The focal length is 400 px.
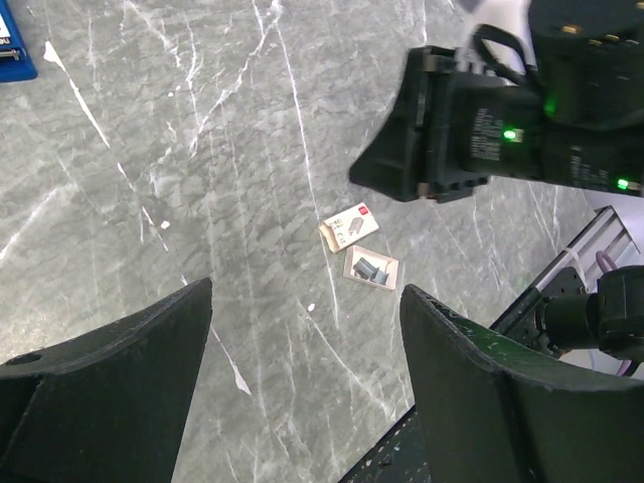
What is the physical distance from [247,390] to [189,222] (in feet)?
0.47

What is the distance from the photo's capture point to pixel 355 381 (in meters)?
0.36

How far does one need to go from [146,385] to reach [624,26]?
0.20 meters

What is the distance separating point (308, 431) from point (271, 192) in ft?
0.69

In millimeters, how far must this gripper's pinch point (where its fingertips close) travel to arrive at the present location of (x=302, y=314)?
205

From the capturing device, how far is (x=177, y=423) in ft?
0.38

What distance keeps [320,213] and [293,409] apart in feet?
0.58

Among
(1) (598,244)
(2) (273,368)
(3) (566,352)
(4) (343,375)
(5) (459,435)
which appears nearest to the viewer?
(5) (459,435)

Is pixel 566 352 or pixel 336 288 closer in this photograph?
pixel 336 288

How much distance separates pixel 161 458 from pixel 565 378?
0.324 feet

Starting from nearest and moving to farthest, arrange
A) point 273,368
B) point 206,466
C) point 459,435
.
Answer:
1. point 459,435
2. point 206,466
3. point 273,368

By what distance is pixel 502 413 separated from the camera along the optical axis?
6.5cm

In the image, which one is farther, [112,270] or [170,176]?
[170,176]

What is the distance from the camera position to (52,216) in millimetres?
282

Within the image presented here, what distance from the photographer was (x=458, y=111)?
0.26 meters

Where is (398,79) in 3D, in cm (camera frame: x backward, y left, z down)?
(-49.0, -9.8, -20.5)

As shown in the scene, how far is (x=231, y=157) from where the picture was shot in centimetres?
35.8

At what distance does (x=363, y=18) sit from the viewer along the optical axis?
0.49 m

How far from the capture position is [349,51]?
0.46 metres

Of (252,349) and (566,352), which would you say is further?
(566,352)

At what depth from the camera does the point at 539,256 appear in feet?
1.73

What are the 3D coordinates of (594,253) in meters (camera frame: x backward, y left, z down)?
(-0.584, -0.410, 0.013)

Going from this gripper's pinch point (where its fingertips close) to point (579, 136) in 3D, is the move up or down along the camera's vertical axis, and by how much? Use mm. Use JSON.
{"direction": "up", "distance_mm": 75}

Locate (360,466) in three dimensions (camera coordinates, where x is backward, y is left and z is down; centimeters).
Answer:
(-33.6, -3.4, 19.1)

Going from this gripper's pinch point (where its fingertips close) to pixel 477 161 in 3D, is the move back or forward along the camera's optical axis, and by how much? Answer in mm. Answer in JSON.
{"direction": "forward", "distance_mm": 107}

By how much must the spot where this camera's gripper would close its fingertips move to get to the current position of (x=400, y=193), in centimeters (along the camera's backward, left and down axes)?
(-13.7, -6.4, -5.4)

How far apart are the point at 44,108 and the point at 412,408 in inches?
15.93
